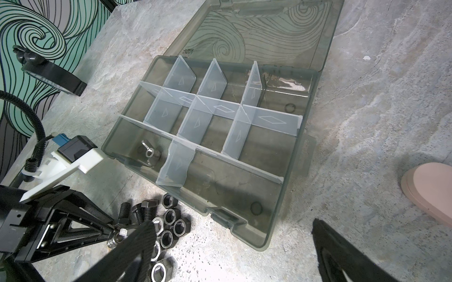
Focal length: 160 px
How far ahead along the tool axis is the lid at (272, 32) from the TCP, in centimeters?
29.0 cm
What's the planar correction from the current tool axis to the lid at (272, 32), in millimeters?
80 mm right; 119 mm up
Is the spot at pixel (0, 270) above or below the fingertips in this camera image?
below
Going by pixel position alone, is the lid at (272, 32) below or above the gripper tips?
above
